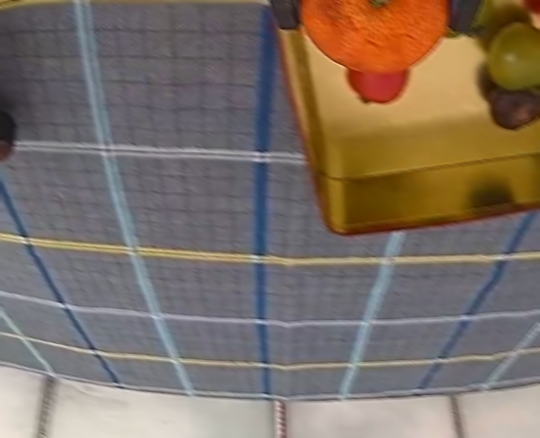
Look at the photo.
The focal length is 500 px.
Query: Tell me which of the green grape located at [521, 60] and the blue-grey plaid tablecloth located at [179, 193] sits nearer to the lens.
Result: the green grape
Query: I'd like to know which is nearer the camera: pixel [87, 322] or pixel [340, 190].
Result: pixel [340, 190]
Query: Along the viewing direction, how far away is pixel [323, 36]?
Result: around 3.9 inches
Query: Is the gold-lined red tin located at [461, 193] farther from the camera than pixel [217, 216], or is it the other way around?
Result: pixel [217, 216]
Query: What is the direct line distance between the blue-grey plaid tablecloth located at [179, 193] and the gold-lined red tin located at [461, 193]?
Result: around 7.4 inches
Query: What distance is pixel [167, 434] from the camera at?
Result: around 36.6 inches
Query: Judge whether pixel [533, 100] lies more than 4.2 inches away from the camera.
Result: yes
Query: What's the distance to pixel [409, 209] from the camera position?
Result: around 11.3 inches
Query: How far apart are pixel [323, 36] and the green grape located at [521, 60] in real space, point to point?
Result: around 6.5 inches
